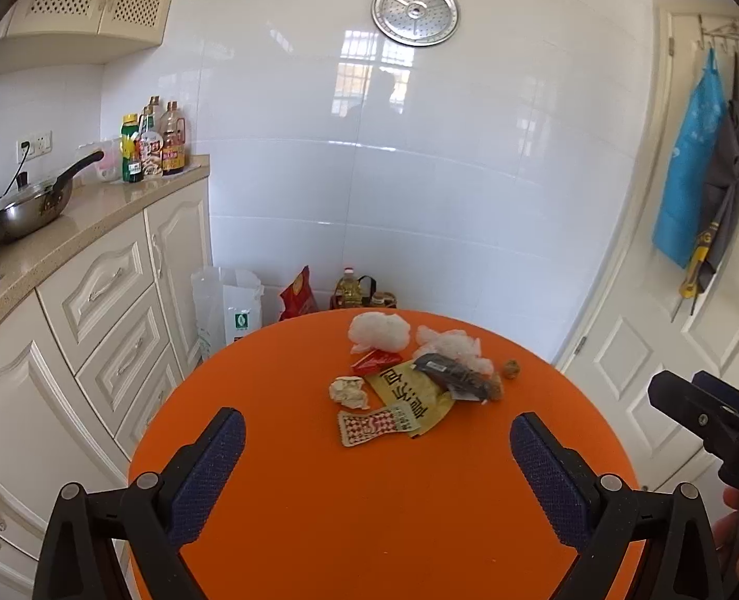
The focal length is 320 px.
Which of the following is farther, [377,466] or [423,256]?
[423,256]

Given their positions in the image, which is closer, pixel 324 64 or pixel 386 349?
pixel 386 349

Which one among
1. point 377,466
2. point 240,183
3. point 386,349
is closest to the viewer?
point 377,466

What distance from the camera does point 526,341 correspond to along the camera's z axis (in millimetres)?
1642

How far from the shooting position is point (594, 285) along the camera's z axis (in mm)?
1415

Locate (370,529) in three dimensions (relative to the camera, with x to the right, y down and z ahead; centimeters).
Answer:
(0.1, 21.2, 24.5)

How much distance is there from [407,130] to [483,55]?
0.452m

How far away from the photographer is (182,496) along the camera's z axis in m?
0.063

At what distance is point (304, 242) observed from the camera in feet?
4.511

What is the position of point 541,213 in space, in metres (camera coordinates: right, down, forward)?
(0.758, -0.392, 1.252)

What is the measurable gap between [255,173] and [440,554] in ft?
4.440

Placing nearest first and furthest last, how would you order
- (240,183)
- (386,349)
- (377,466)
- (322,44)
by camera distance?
(377,466) → (386,349) → (322,44) → (240,183)

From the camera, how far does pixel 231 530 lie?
223mm

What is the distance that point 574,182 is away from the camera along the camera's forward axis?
115.8 centimetres

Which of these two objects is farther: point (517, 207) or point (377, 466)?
point (517, 207)

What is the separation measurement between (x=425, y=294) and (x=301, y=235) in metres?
0.627

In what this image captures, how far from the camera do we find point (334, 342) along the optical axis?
0.460 metres

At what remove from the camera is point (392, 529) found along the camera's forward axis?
0.807ft

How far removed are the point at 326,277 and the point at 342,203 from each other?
1.170 ft

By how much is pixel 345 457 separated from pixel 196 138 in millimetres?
1368

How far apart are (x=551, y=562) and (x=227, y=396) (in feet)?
1.362

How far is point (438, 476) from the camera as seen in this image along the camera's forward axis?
0.300 m

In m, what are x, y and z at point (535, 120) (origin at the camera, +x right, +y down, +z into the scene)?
(0.668, -0.739, 1.044)
